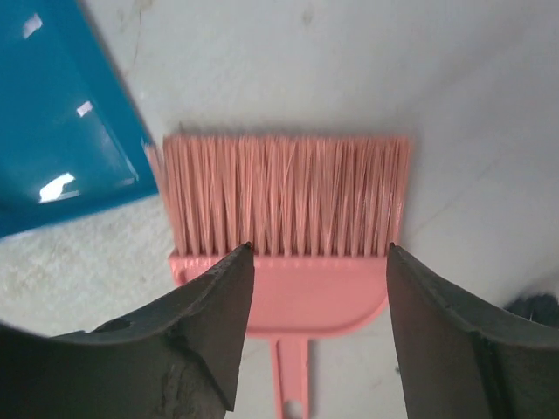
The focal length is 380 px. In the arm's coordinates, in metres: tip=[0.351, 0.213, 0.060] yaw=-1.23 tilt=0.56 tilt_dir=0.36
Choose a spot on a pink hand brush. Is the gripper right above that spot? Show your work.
Pink hand brush: at (298, 195)
Where the gripper would land: (321, 214)
Error right in the image ≈ -0.012 m
Error up in the image ≈ 0.009 m
Image right, in the arm's axes = (cos(yaw), sin(yaw)) = (cos(-1.23), sin(-1.23)) = (0.334, -0.942)
Image up, in the arm's axes = (-sin(yaw), cos(yaw)) = (0.942, 0.334)
Move = error right × image right + error up × image up = -0.012 × (0.334, -0.942) + 0.009 × (0.942, 0.334) = (0.004, 0.014) m
New position = tip + move = (0.351, 0.213) + (0.004, 0.014) = (0.355, 0.227) m
Distance to move = √(0.004² + 0.014²) = 0.015 m
Lined up (within 0.02 m)? 0.015 < 0.02, so yes
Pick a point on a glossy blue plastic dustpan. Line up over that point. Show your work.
Glossy blue plastic dustpan: at (49, 165)
Where the gripper would land: (321, 214)
Error right in the image ≈ -0.136 m
Error up in the image ≈ 0.025 m
Image right, in the arm's axes = (cos(yaw), sin(yaw)) = (cos(-1.23), sin(-1.23)) = (0.334, -0.942)
Image up, in the arm's axes = (-sin(yaw), cos(yaw)) = (0.942, 0.334)
Move = error right × image right + error up × image up = -0.136 × (0.334, -0.942) + 0.025 × (0.942, 0.334) = (-0.022, 0.136) m
New position = tip + move = (0.351, 0.213) + (-0.022, 0.136) = (0.329, 0.349) m
Distance to move = √((-0.022)² + 0.136²) = 0.138 m
Lined up before moving (within 0.02 m)? 0.138 ≥ 0.02, so no
